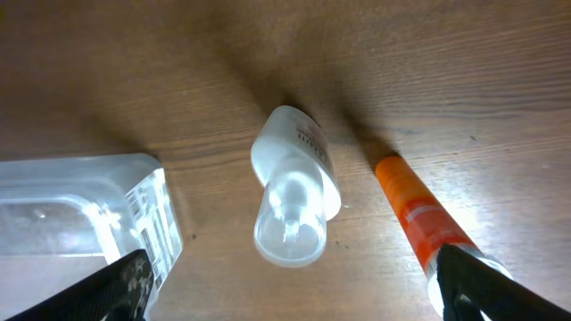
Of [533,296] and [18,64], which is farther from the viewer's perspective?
[18,64]

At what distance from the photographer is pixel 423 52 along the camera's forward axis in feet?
0.716

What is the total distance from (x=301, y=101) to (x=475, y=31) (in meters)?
0.138

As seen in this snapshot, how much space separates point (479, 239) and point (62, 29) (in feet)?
1.343

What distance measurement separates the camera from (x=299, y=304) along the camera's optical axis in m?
0.316

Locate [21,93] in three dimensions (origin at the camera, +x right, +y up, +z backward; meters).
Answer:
(-0.234, 0.059, -0.257)

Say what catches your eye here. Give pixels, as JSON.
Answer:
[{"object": "clear bottle", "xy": [290, 193]}]

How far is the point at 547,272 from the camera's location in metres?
0.277

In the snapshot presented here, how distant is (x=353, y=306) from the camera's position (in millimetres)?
311

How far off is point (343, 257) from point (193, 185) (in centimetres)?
16.4

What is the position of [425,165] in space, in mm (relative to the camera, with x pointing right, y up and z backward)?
(123, -5, -249)

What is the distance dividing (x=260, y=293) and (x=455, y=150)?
0.793ft

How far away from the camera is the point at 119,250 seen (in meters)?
0.185

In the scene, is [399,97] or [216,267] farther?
[216,267]

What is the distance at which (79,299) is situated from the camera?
0.067 m

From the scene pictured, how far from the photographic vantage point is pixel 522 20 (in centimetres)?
20.6

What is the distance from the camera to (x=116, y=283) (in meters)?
0.080

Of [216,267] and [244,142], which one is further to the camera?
[216,267]
